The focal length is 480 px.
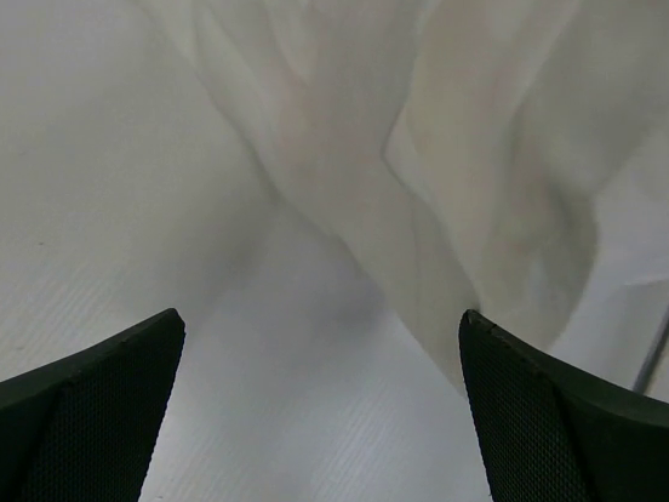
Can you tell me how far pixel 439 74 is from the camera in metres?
0.37

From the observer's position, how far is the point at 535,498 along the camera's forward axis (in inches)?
3.65

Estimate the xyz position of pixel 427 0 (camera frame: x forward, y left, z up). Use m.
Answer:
(0.371, -0.072, 0.193)

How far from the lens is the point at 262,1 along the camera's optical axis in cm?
34.8

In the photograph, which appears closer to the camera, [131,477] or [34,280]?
[131,477]

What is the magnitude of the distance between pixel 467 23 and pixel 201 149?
0.724ft

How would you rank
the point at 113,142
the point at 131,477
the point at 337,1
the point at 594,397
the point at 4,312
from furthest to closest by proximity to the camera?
the point at 337,1
the point at 113,142
the point at 4,312
the point at 131,477
the point at 594,397

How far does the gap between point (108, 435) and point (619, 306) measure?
41.8 centimetres

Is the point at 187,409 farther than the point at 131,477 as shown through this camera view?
Yes

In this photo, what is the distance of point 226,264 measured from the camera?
1.049 ft

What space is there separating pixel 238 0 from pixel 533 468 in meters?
0.35

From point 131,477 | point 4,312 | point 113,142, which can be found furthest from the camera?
point 113,142

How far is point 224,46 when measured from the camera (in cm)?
33.7

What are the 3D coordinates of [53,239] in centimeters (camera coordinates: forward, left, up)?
(29.4, 17.4, 0.7)

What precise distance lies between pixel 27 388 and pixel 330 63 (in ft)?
1.05

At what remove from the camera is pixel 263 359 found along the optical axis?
12.56 inches

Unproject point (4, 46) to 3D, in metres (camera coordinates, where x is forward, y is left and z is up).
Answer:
(0.300, 0.207, 0.128)

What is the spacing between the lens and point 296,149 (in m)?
0.34

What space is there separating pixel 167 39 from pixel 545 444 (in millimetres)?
337

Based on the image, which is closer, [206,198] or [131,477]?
[131,477]

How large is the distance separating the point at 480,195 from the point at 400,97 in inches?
3.78

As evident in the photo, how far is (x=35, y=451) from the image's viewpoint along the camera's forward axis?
0.08 meters

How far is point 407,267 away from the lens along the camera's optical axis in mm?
351
